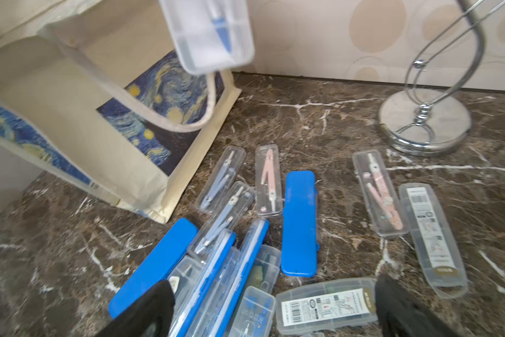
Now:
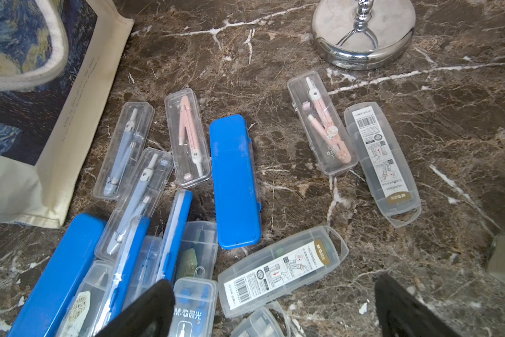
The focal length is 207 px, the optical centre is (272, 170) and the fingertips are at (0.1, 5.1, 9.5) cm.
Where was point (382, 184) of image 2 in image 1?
[430, 255]
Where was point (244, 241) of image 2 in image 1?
[302, 272]
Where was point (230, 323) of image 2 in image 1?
out of view
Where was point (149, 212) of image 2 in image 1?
[230, 229]
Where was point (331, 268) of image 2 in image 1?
[375, 318]
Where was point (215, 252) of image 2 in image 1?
[276, 275]
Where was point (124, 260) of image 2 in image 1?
[216, 259]
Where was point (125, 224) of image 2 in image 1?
[212, 233]
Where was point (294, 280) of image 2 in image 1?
[341, 318]
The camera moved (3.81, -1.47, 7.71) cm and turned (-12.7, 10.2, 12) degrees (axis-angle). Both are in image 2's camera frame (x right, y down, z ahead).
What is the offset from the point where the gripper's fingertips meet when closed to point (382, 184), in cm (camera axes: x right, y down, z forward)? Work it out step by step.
Same point in image 1: (430, 255)
Lens distortion: small, but non-square pixels can throw off triangulation
Depth by eye ≈ 22.2 cm
Right of the camera = (x - centre x) * depth / focal length = (382 - 272) * 22.2 / 207 = 11.8 cm
Down from the camera = (y - centre y) * depth / focal length = (184 - 170) * 22.2 / 207 = 1.5 cm
Offset = (right, down, depth) - fingertips = (11.8, 1.5, 22.2) - (0.1, 5.1, 9.5) = (11.7, -3.6, 12.7) cm
Between the fingers? no
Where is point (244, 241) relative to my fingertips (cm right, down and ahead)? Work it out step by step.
Same point in image 1: (302, 272)
Lens distortion: small
Corrected for the turn = (302, 272) rotated by (12.7, -10.2, -12) degrees = (278, 215)
Shift in x = 278 - 244 = 34 px
Pixels from centre = 278 - 272 = 6 px
Depth = (focal length * move right - pixels from centre * move ahead) / shift = (207 * 3.81 - 6 * 7.71) / 34 = (788.67 - 46.26) / 34 = 742.41 / 34 = 21.8 cm
Right of the camera ≈ -3.0 cm
Down from the camera ≈ 7.0 cm
Offset = (right, down, depth) - fingertips = (-3.0, 7.0, 21.8) - (0.1, 5.1, 9.5) = (-3.1, 1.9, 12.3) cm
Between the fingers? no
